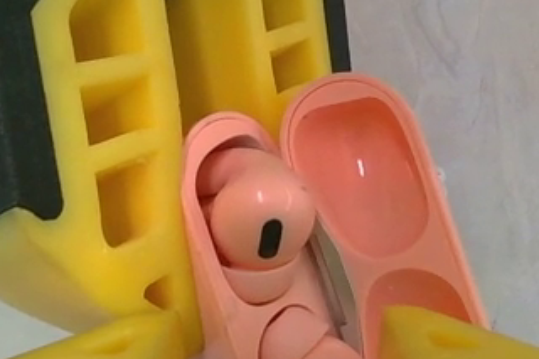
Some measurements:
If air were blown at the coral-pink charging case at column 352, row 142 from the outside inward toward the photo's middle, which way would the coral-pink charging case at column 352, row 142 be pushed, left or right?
left

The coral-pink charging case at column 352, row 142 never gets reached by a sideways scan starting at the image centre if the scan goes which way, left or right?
left

